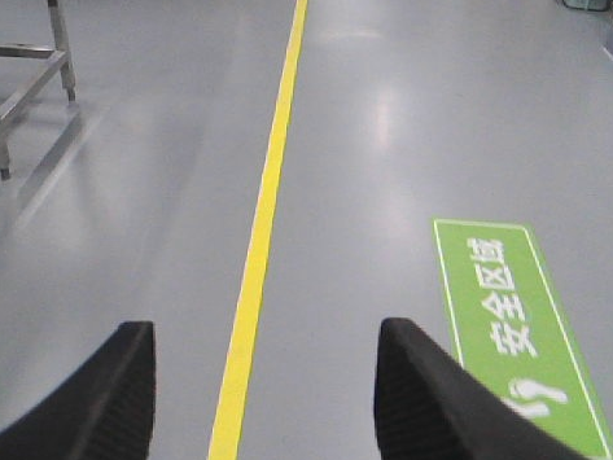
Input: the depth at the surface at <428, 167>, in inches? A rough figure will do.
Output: The surface at <428, 167> sits about 86 in away.
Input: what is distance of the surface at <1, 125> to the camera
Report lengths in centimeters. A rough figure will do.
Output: I'd say 189 cm.
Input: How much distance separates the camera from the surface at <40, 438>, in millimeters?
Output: I'd estimate 76 mm.
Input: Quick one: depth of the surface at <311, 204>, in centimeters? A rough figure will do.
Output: It's roughly 197 cm from the lens.
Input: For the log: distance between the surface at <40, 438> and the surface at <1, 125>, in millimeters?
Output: Just about 2057 mm.
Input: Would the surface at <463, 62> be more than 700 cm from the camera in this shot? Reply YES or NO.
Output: NO
